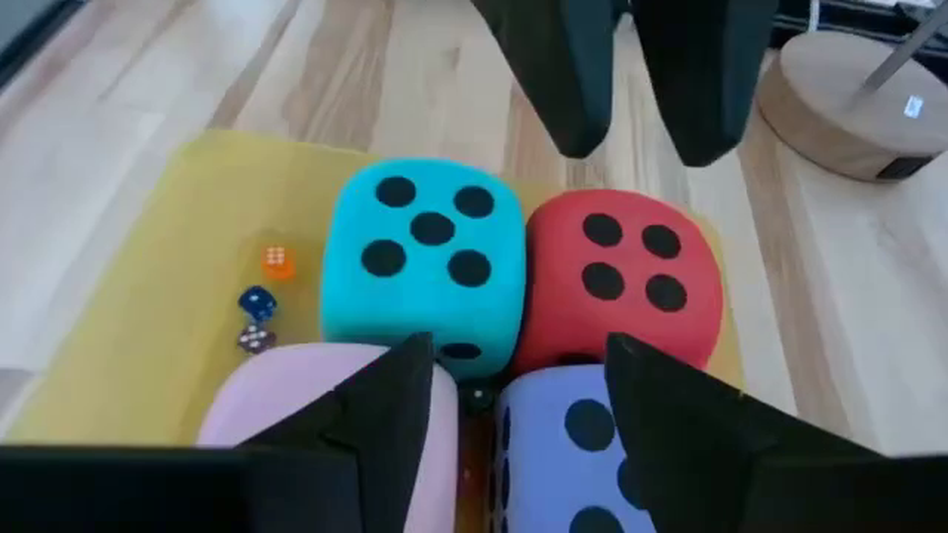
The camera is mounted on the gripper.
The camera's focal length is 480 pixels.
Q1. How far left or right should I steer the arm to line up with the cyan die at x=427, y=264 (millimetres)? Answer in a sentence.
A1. In the left-right direction, the cyan die at x=427, y=264 is displaced from the claw by 29 mm left.

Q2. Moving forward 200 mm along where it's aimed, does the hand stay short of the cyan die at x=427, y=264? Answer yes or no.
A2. No.

